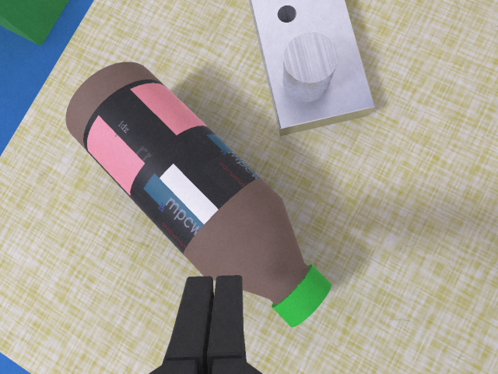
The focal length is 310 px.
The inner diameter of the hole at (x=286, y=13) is 1cm.
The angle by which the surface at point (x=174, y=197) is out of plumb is 75 deg.
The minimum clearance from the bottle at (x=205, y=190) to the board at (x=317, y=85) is 3cm.
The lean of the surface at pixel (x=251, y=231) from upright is 61 deg.
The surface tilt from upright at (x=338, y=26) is 90 deg.
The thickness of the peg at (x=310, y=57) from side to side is 3cm.
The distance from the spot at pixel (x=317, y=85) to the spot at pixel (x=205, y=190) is 8cm.
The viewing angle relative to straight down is 9 deg.
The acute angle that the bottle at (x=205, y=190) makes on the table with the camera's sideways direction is 45 deg.
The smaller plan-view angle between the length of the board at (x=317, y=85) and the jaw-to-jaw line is 80 deg.
